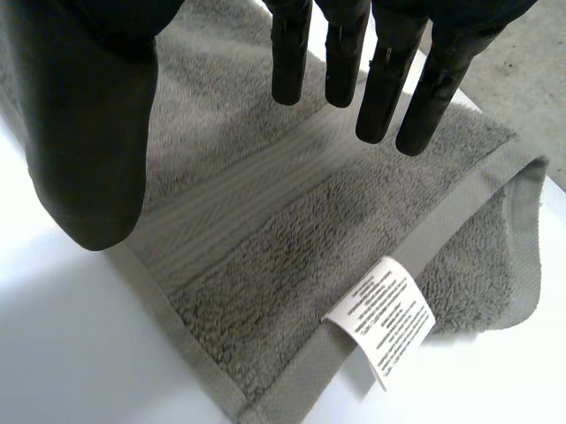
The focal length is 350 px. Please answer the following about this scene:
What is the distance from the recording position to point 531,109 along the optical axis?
0.584 m

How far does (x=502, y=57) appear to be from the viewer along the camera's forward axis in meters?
0.588

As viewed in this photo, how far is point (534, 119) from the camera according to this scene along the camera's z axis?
1.921 ft

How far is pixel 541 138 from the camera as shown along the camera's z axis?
587 mm

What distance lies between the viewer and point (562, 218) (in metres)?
0.504

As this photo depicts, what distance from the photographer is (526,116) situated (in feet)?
1.939

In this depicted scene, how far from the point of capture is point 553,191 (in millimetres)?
560
